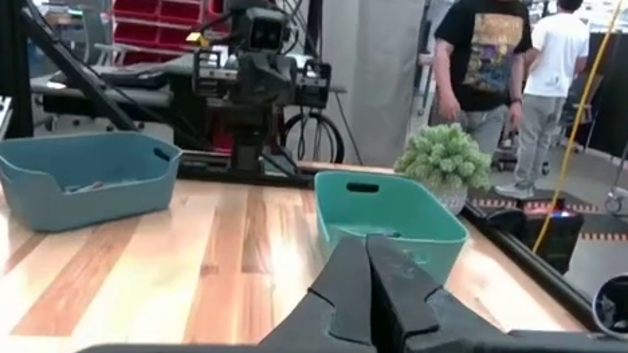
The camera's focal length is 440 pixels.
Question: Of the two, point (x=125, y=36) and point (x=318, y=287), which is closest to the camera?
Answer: Point (x=318, y=287).

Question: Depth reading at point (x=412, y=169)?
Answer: 0.69 meters.

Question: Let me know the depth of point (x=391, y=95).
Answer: 2.46 meters.

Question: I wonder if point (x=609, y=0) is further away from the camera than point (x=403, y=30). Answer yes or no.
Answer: Yes.

